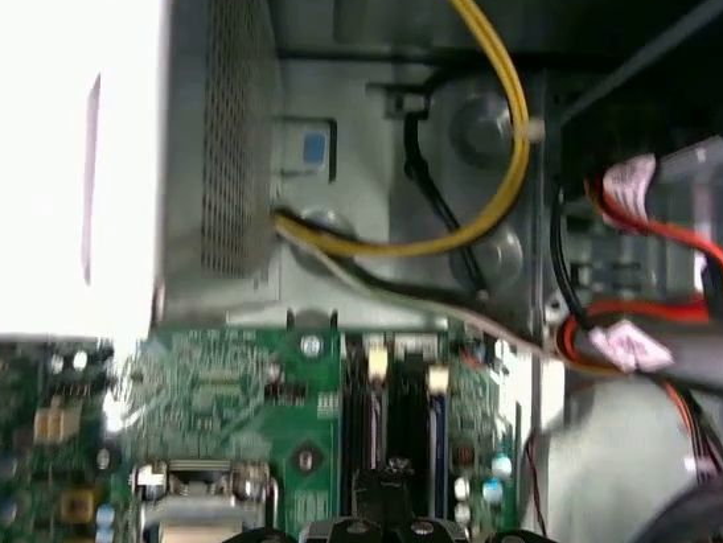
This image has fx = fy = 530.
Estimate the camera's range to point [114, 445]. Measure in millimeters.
190
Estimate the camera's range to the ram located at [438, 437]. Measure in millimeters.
179
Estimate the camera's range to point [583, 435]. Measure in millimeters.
219
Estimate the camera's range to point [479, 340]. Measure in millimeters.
198
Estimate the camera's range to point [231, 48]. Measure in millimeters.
97
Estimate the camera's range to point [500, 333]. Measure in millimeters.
196
